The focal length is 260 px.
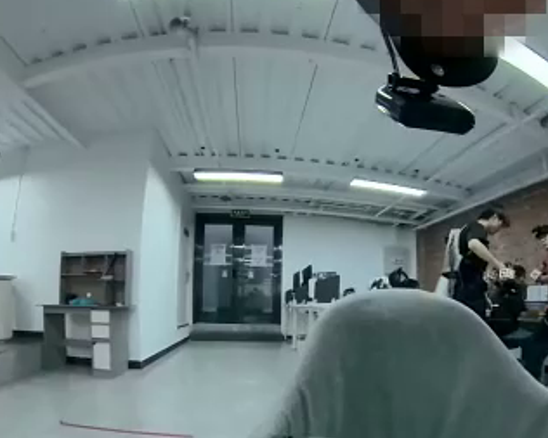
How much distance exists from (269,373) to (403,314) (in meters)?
2.681

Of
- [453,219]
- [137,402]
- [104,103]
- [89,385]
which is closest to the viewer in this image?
[137,402]

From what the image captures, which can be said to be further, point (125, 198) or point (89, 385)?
point (125, 198)

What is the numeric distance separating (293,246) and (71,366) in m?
3.769

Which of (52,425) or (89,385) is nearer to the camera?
(52,425)

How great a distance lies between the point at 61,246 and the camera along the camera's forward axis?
2.664 meters

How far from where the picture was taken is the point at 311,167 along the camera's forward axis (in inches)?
161.07

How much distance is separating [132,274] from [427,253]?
4.925m

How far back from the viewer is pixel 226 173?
3608 mm

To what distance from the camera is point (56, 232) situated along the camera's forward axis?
2.712 meters

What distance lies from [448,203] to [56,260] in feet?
20.224

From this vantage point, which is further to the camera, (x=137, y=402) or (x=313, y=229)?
(x=313, y=229)

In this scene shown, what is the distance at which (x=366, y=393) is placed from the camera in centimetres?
26.1

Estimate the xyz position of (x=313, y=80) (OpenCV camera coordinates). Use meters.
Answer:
(0.366, -1.390, 2.604)

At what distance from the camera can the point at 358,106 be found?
2.884 metres

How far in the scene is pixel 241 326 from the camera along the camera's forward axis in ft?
13.706

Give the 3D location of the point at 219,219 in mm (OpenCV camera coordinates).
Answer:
(-981, -20, 4765)

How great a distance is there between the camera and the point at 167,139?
3.527 m

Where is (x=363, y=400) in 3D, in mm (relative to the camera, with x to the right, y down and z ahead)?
(113, 219, 255)

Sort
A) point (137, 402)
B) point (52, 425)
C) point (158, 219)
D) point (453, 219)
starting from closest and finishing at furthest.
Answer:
point (52, 425)
point (137, 402)
point (158, 219)
point (453, 219)

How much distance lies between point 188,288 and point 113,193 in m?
2.098

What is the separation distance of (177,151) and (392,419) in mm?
4096

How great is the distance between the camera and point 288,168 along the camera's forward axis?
4.046m
